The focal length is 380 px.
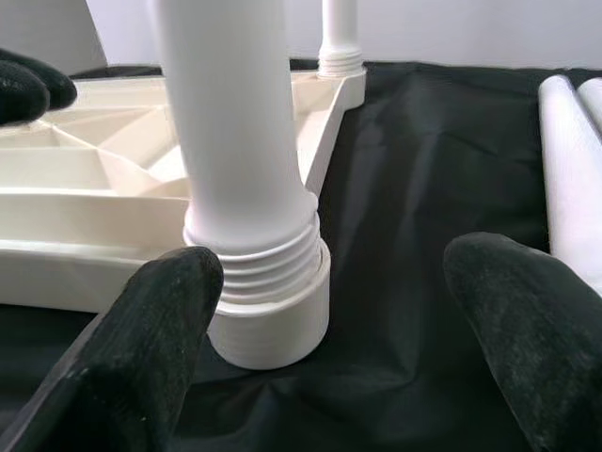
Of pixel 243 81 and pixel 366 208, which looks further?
pixel 366 208

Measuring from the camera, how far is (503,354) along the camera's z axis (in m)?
0.074

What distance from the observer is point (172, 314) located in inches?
2.77

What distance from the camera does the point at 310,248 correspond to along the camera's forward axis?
13.3 cm

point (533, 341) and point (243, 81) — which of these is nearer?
point (533, 341)

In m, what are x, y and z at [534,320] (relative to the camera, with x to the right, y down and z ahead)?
(0.040, 0.017, 0.065)

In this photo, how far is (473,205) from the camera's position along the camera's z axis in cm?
22.6

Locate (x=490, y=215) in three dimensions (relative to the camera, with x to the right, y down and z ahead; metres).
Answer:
(0.109, -0.004, 0.217)

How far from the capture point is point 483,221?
0.212 metres

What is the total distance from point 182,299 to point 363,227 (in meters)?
0.153

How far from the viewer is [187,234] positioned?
5.10 inches

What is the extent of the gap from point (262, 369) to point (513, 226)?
15.6cm

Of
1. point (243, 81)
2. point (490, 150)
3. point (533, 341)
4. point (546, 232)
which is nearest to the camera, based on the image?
point (533, 341)

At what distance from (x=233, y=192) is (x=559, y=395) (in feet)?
0.298

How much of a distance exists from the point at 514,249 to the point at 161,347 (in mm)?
73

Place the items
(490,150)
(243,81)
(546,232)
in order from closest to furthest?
(243,81), (546,232), (490,150)

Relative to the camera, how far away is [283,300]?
0.427 feet

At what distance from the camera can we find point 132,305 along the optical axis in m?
0.065

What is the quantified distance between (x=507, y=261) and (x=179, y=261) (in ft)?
0.223

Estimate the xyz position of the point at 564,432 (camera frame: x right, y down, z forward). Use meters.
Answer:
(0.042, 0.034, 0.060)

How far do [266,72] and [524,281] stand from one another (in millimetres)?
80

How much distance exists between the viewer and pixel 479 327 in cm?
8.4

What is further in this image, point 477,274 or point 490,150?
point 490,150
